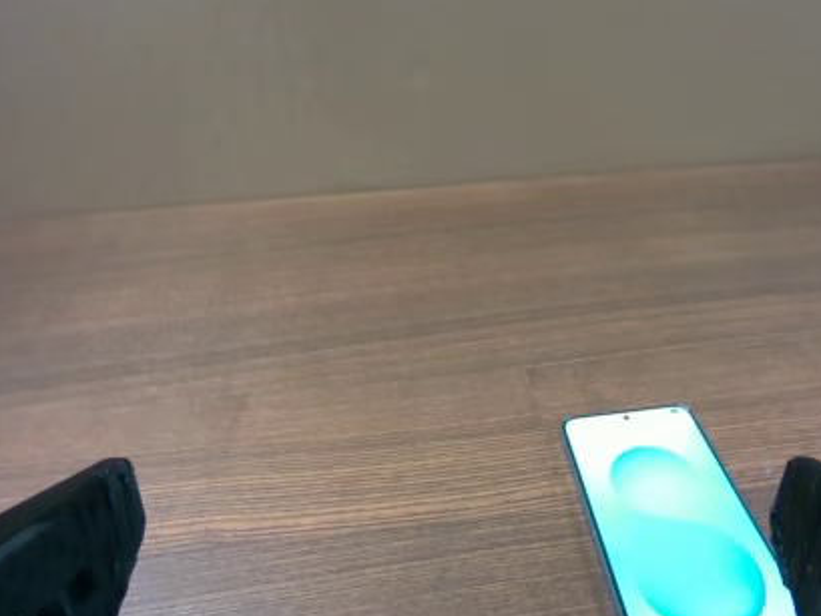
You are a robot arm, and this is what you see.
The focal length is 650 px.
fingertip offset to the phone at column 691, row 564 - 10 cm right, 16 cm down, 12 cm forward
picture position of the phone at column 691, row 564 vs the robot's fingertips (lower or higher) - lower
